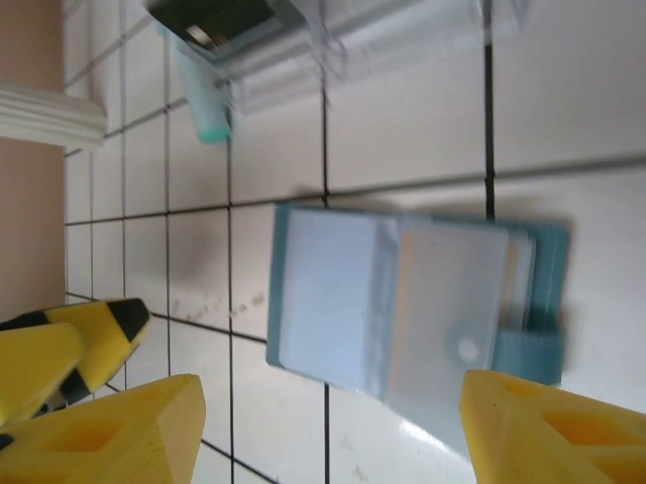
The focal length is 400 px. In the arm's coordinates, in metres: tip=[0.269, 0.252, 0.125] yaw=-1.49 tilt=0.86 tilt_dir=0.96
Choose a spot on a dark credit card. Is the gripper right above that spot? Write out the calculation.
Dark credit card: at (217, 19)
Going straight down, the gripper lands at: (486, 334)
Error right in the image ≈ -0.134 m
Error up in the image ≈ 0.174 m
Image right, in the arm's axes = (cos(yaw), sin(yaw)) = (cos(-1.49), sin(-1.49)) = (0.081, -0.997)
Image up, in the arm's axes = (-sin(yaw), cos(yaw)) = (0.997, 0.081)
Move = error right × image right + error up × image up = -0.134 × (0.081, -0.997) + 0.174 × (0.997, 0.081) = (0.163, 0.148) m
Target = tip + move = (0.269, 0.252) + (0.163, 0.148) = (0.432, 0.400) m
Distance to move = √(0.163² + 0.148²) = 0.220 m
Lined up (within 0.02 m)? 0.220 ≥ 0.02, so no
